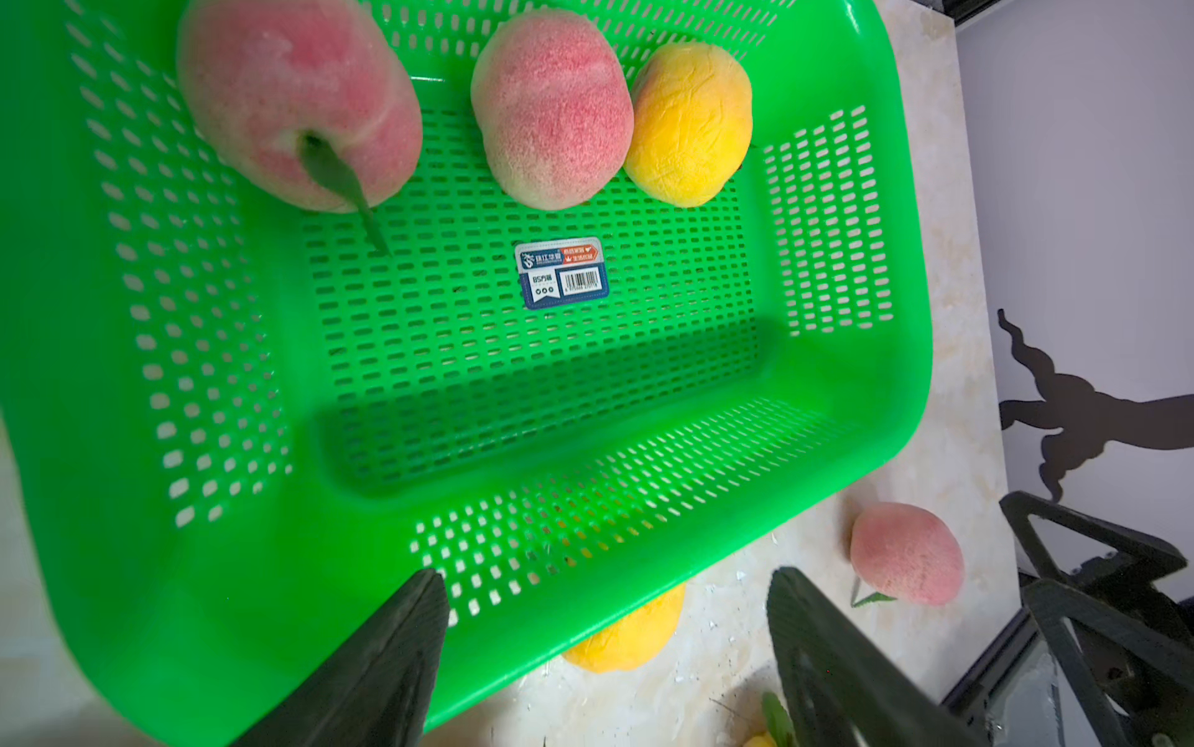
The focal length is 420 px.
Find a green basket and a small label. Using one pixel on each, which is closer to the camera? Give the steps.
Green basket: at (296, 418), depth ~ 17.2 cm
Small label: at (561, 268), depth ~ 23.8 cm
Comparison: 17.2 < 23.8
Answer: green basket
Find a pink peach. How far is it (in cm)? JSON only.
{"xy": [288, 68], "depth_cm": 12.4}
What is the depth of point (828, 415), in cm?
26.9
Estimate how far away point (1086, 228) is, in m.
0.494
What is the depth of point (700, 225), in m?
0.291
